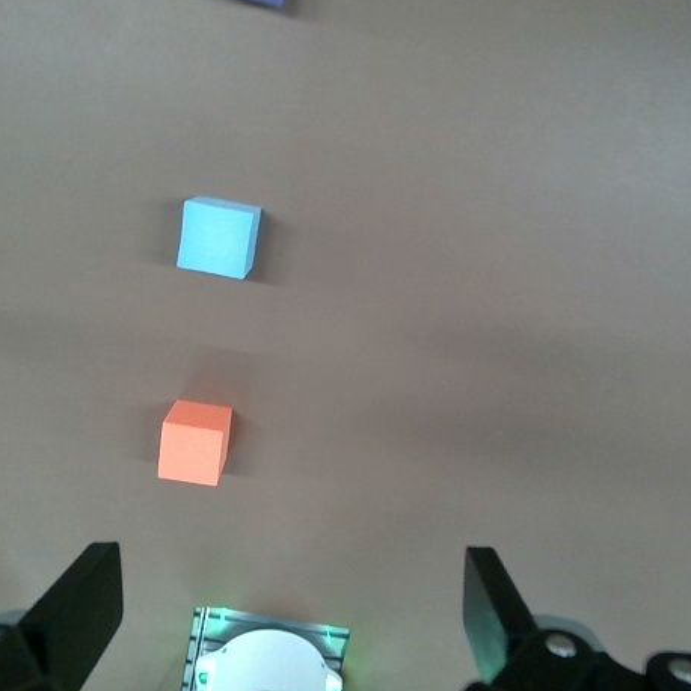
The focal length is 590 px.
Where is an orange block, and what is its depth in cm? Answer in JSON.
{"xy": [193, 441], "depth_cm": 57.6}
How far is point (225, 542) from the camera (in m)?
0.683
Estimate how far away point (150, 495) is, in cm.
66.1
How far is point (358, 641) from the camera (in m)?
0.733
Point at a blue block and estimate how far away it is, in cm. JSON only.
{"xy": [221, 230], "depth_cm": 51.0}
